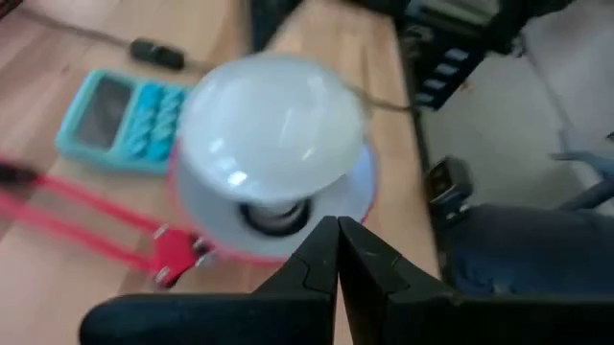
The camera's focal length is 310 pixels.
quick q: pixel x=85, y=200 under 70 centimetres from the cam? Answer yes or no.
yes

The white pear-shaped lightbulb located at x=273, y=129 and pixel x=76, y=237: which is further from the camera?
pixel x=76, y=237

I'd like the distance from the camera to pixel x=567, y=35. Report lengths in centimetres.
266.6

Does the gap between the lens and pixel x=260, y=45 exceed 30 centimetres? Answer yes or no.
no

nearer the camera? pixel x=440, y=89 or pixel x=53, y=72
pixel x=53, y=72

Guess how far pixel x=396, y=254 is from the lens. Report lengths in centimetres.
7.6

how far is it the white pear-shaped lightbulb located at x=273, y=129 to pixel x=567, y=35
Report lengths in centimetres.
358.6

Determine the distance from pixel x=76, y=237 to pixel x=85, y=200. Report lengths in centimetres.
3.1

